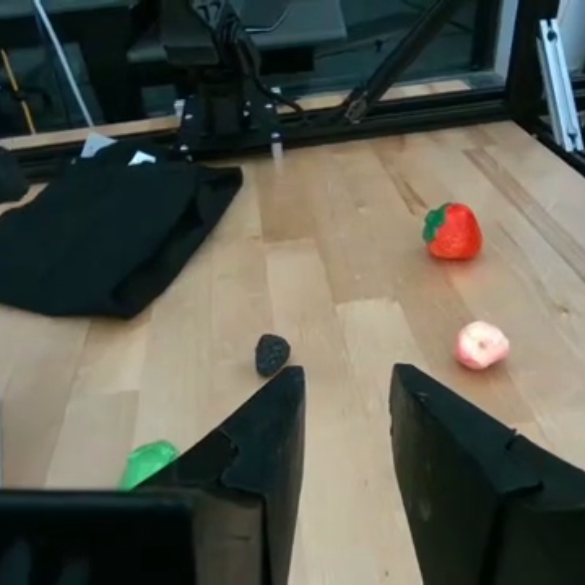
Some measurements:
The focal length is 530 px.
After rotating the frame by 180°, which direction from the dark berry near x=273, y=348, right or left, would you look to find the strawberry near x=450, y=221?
left
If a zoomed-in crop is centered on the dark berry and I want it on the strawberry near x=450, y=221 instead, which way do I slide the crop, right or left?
right
